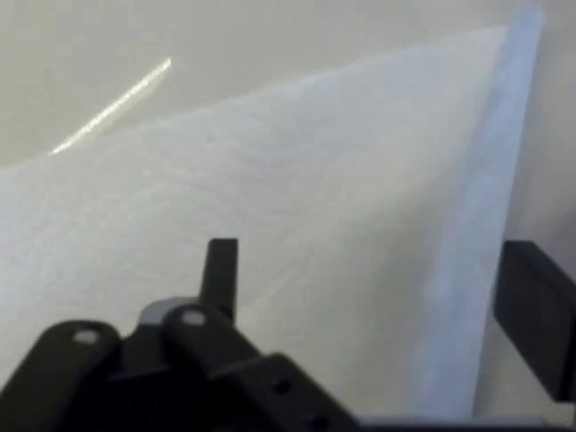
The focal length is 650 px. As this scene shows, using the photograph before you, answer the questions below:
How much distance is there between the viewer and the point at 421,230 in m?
0.243

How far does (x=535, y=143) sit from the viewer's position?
0.238m

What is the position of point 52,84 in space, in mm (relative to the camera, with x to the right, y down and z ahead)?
(-80, -45, 216)

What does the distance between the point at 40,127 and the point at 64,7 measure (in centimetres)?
4.2

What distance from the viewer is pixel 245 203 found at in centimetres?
23.6

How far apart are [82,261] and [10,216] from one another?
31 millimetres

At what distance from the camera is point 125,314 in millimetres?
246

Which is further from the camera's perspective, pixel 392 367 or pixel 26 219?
pixel 392 367

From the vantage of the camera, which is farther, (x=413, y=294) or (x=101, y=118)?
(x=413, y=294)

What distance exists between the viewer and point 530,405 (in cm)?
27.9

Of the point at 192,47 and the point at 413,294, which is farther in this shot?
the point at 413,294

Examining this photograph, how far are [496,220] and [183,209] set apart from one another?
0.114m

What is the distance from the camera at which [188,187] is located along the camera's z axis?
233mm

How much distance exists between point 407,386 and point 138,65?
0.521ft

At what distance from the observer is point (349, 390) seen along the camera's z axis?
26.1cm

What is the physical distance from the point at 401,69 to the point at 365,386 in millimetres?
123

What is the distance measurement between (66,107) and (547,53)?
0.164 meters

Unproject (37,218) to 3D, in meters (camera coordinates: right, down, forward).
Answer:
(-0.092, 0.001, 0.234)

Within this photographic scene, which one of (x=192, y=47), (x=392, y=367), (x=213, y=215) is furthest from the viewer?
(x=392, y=367)

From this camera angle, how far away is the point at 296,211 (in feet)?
0.782

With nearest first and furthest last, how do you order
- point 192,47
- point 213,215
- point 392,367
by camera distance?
point 192,47 < point 213,215 < point 392,367

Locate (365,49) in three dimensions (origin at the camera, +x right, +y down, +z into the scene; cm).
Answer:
(2.6, -5.6, 22.0)

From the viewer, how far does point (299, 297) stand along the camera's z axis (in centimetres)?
24.9
